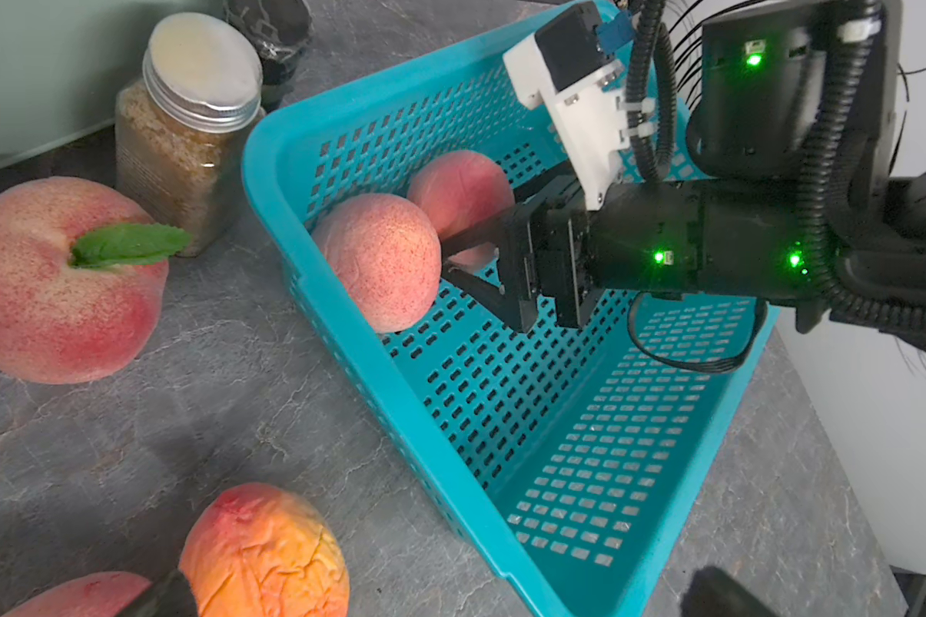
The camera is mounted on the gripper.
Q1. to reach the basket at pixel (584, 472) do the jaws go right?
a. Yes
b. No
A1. a. Yes

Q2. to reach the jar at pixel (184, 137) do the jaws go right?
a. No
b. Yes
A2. a. No

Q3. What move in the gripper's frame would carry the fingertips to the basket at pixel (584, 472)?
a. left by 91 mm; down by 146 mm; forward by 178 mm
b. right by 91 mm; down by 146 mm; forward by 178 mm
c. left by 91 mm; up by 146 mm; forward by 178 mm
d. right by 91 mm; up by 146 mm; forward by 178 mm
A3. b. right by 91 mm; down by 146 mm; forward by 178 mm

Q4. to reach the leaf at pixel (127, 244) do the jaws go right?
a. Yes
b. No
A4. b. No

